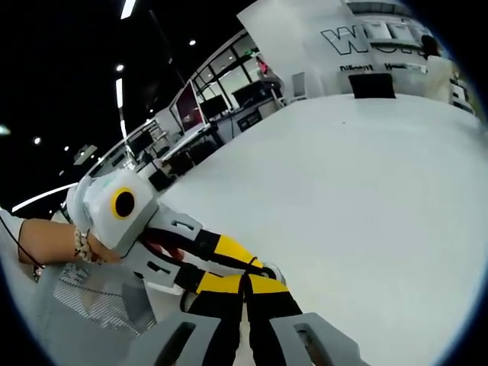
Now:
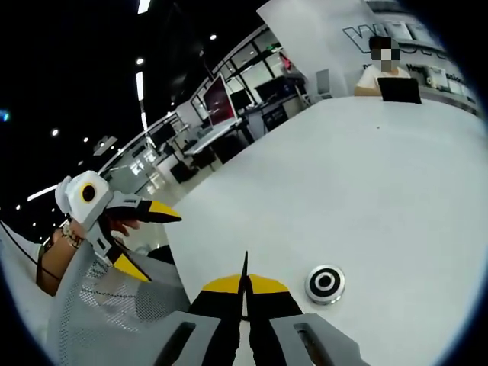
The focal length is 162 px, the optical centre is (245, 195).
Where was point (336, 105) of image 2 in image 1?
[309, 105]
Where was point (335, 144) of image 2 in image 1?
[298, 142]
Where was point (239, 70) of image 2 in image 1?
[218, 76]
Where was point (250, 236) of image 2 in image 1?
hidden
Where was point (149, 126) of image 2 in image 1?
[128, 134]
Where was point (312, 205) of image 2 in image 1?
[265, 203]
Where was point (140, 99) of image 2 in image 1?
[119, 106]
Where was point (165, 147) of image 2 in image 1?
[143, 155]
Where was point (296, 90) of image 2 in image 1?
[272, 94]
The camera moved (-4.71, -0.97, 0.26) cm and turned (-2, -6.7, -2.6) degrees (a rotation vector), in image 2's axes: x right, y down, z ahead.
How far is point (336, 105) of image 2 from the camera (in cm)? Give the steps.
Same point in image 1: (309, 105)
Lens distortion: too large to triangulate
Depth ≈ 65.6 cm
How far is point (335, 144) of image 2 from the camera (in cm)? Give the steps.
Same point in image 1: (298, 142)
Lens distortion: too large to triangulate
Depth ≈ 35.6 cm
